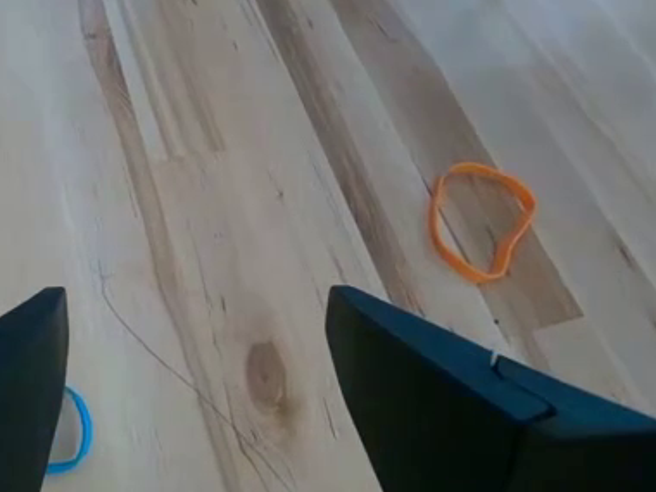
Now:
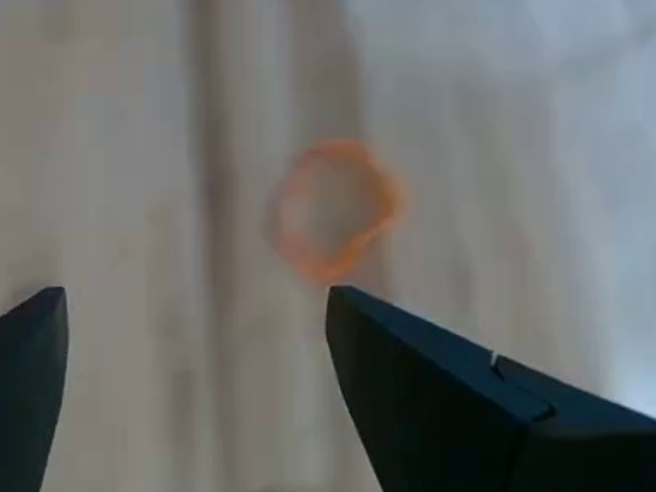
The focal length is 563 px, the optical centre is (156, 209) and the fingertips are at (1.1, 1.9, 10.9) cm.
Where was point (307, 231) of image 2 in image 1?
[465, 244]
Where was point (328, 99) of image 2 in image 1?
[437, 130]
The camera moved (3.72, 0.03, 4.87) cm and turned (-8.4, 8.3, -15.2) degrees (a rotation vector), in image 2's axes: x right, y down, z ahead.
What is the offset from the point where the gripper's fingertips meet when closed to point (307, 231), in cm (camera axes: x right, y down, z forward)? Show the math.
Same point in image 1: (465, 244)
Lens distortion: small
Without the rotation = (465, 244) rotated by (8.4, -8.3, 15.2) degrees = (357, 227)
Disparity in x = 357 - 307 = 50 px
Pixels from centre = 357 - 156 = 201 px
Depth = (focal length * move right - pixels from centre * move ahead) / disparity = (563 * 3.72 - 201 * 4.87) / 50 = (2094.36 - 978.87) / 50 = 1115.49 / 50 = 22.3 cm
Right of the camera = (x - centre x) * depth / focal length = (307 - 156) * 22.3 / 563 = 6.0 cm
Down from the camera = (y - centre y) * depth / focal length = (231 - 209) * 22.3 / 563 = 0.9 cm
From the fingertips = (right, down, depth) - fingertips = (6.0, 0.9, 22.3) - (1.1, 1.9, 10.9) = (4.9, -1.0, 11.4) cm
Between the fingers? no
